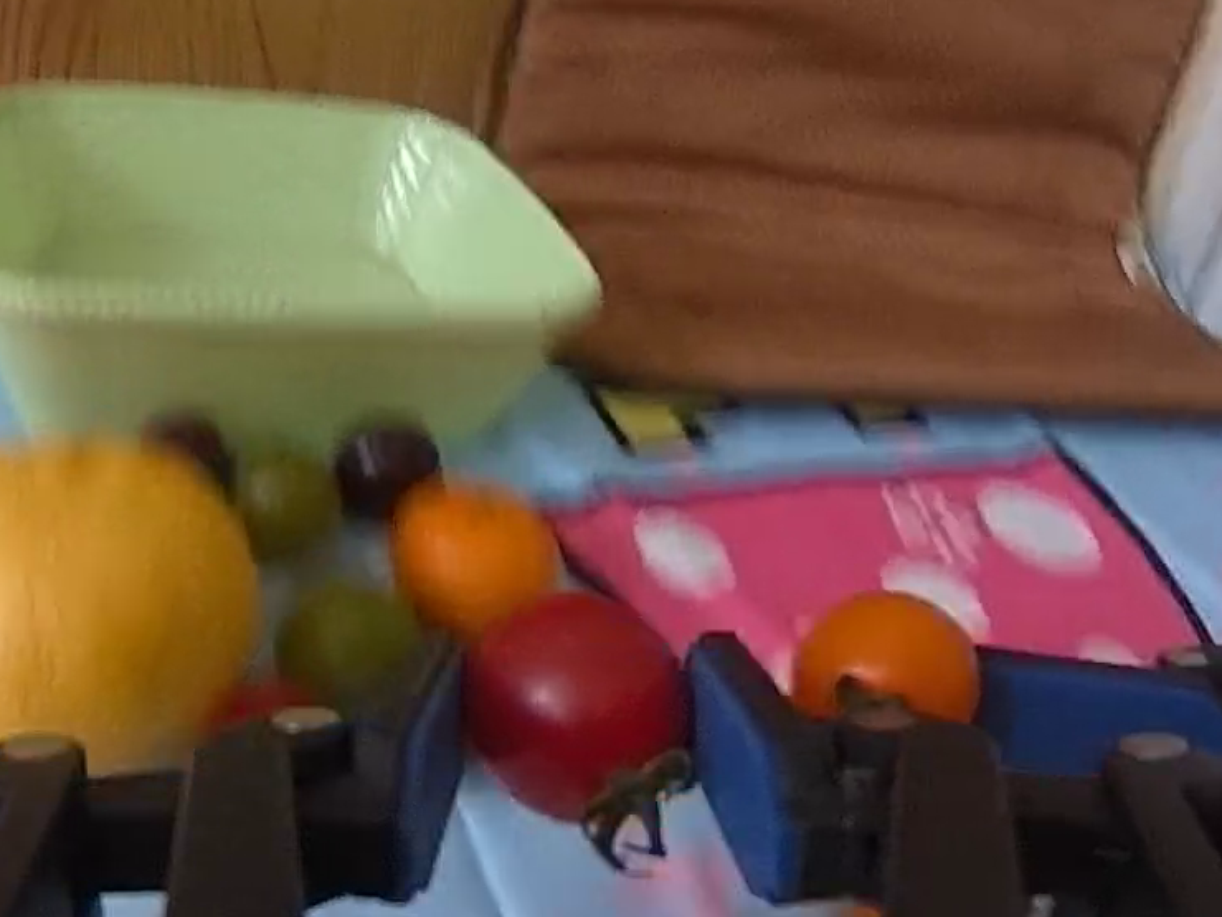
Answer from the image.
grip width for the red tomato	27 mm
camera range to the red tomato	142 mm
